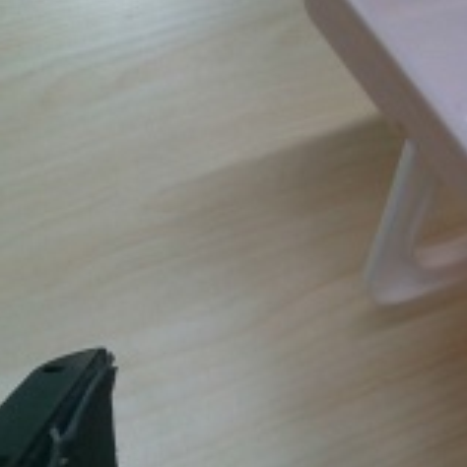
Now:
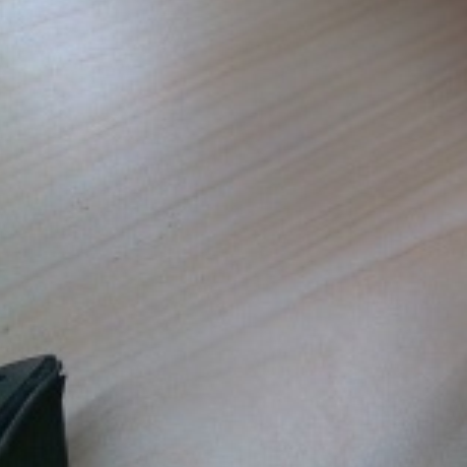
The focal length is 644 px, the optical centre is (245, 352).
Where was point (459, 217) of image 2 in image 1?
out of view
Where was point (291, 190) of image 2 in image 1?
out of view
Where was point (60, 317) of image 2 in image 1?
out of view
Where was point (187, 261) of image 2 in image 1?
out of view
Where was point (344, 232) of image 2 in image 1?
out of view
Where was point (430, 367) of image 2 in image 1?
out of view
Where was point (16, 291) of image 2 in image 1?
out of view
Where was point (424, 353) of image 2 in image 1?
out of view
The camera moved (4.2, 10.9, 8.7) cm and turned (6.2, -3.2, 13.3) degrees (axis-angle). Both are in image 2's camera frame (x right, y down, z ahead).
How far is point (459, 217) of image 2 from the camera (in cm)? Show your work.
In image 1: out of view, so can't triangulate
Depth by eye ~ 13.1 cm
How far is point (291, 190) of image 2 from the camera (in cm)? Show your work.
In image 1: out of view, so can't triangulate
Depth by eye ~ 13.3 cm
